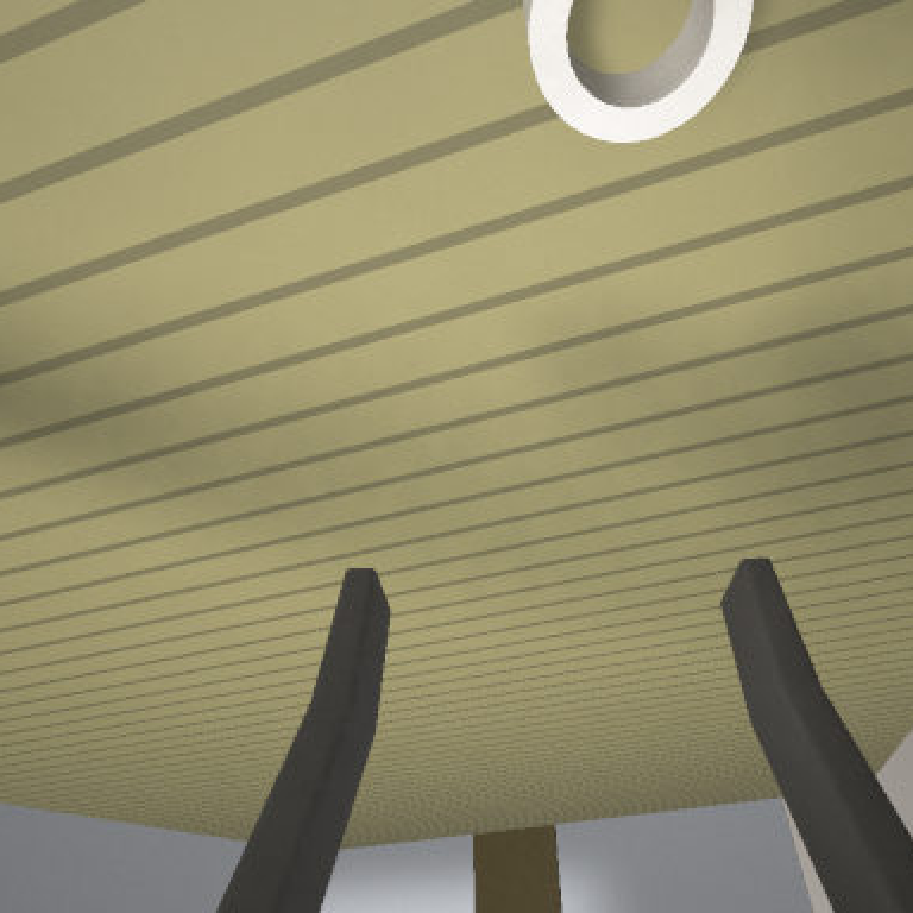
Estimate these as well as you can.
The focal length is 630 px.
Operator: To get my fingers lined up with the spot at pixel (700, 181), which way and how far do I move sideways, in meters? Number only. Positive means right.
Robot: 0.048
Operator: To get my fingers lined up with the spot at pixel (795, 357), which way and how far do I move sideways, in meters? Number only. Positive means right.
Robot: 0.102
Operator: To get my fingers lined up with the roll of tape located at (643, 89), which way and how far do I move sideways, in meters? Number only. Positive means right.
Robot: 0.025
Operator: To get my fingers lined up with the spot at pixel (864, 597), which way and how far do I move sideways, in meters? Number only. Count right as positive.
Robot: 0.233
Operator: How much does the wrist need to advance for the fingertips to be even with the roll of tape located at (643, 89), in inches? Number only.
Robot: 4.1
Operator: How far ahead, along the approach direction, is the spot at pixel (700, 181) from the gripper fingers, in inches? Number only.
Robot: 4.7
